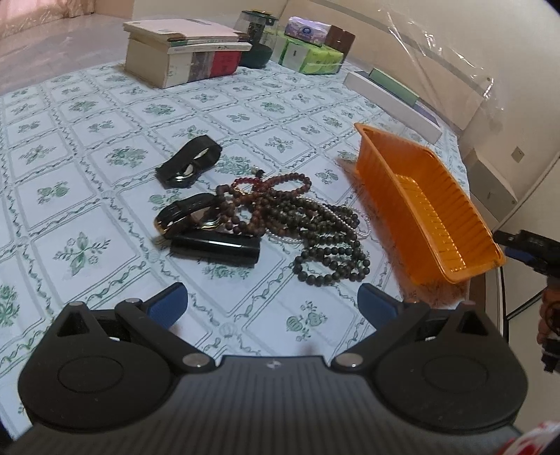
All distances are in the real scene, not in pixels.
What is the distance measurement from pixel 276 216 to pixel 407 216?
151 mm

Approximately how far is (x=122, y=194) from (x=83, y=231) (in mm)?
56

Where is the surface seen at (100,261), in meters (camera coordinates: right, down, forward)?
(-0.138, 0.031, 0.174)

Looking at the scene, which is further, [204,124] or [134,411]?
[204,124]

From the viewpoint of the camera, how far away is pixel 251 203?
263mm

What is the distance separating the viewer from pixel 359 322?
21.3cm

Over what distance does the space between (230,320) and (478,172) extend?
1.588 metres

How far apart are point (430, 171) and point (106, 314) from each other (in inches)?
19.83

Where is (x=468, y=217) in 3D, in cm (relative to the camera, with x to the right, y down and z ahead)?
(31.8, -0.7, 33.9)

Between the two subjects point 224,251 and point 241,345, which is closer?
point 241,345

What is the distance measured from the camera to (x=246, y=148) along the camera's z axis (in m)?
0.336

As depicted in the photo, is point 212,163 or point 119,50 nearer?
point 212,163

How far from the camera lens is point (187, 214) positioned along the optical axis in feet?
0.654

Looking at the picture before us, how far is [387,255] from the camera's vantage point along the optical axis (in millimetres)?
285

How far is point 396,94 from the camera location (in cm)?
74.9

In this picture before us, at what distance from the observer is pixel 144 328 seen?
0.072m

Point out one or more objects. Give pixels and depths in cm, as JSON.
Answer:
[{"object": "black case", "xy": [217, 246], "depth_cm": 20.6}, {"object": "bed", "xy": [104, 116], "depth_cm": 29.2}]

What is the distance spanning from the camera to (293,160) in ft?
1.141
